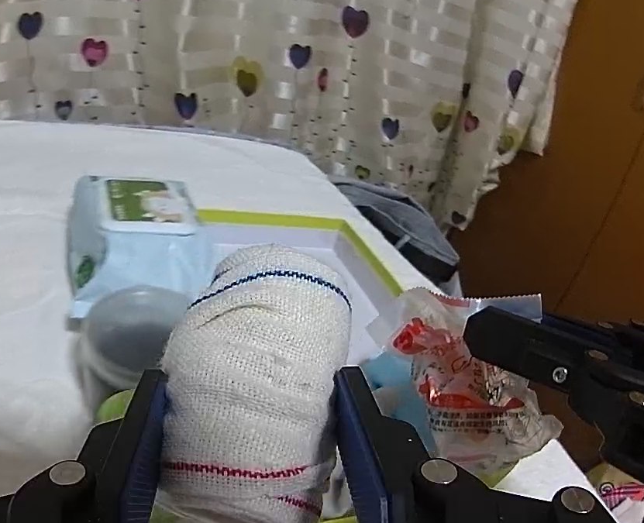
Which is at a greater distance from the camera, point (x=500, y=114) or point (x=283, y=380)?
point (x=500, y=114)

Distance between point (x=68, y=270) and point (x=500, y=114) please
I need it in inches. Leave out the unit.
37.7

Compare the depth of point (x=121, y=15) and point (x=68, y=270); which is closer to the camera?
point (x=68, y=270)

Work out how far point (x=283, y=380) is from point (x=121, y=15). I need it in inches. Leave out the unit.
30.7

